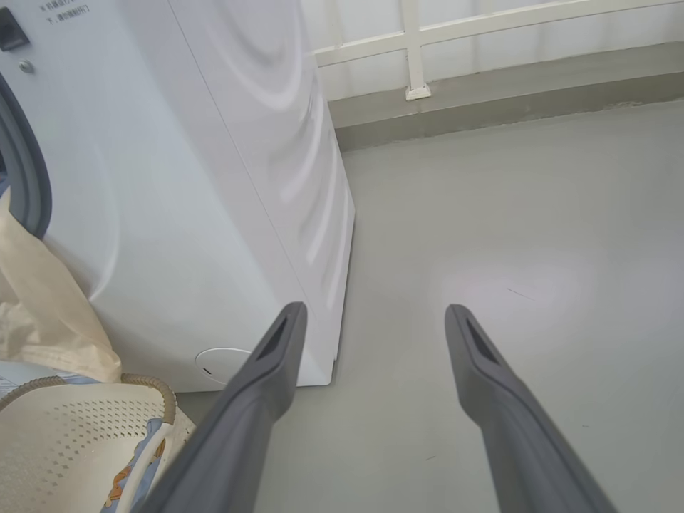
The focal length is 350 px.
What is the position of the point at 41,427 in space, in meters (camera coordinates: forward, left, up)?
(0.476, 0.396, -0.227)

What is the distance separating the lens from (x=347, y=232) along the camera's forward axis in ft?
2.176

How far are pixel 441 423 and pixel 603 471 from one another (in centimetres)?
16.8

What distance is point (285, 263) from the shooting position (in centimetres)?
37.4

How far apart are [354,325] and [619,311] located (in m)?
0.373

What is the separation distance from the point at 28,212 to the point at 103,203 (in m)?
0.091

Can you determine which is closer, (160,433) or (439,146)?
(160,433)

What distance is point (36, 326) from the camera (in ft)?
1.269

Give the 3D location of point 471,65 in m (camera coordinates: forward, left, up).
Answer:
(1.063, -0.400, 0.590)

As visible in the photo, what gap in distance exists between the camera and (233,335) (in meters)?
0.405

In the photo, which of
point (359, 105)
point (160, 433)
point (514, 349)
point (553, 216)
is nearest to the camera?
point (160, 433)

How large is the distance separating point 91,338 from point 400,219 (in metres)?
0.544

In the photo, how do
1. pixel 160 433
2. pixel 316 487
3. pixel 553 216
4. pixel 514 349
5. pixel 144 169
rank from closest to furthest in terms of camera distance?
pixel 144 169 → pixel 160 433 → pixel 316 487 → pixel 514 349 → pixel 553 216

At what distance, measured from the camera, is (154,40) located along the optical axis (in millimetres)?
219

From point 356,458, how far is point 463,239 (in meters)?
0.406

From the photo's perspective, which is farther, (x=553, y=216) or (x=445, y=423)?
(x=553, y=216)

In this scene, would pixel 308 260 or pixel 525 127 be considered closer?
pixel 308 260

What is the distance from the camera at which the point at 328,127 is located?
60.5cm

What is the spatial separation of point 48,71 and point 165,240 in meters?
0.140

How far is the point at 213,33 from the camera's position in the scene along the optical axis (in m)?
0.274

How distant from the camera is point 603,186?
2.102 feet

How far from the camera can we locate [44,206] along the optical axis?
1.069 ft

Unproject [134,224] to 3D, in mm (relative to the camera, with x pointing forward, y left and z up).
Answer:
(303, 172, 26)
